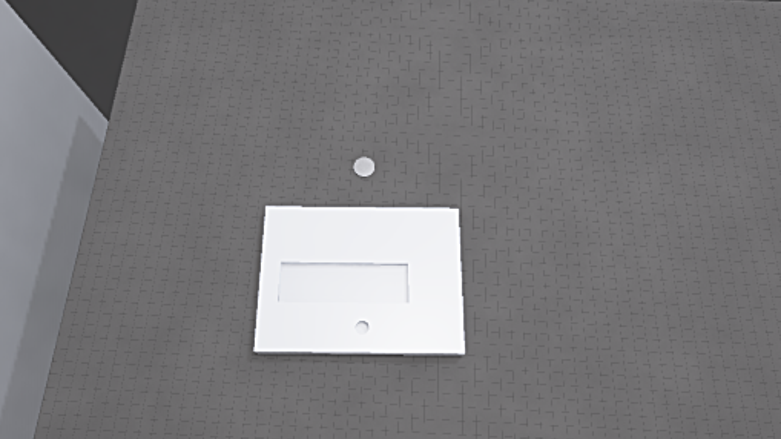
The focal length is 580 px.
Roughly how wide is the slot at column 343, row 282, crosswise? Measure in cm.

~4 cm.

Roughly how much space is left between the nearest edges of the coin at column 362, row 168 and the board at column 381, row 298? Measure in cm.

~4 cm.

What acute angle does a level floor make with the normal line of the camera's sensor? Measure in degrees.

~70°.

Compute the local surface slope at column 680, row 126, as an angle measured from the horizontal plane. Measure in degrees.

~0°.

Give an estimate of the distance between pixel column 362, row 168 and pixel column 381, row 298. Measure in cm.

~15 cm.

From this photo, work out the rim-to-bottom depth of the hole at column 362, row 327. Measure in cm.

~1 cm.

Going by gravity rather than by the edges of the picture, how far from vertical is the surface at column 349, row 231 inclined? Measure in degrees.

~90°.

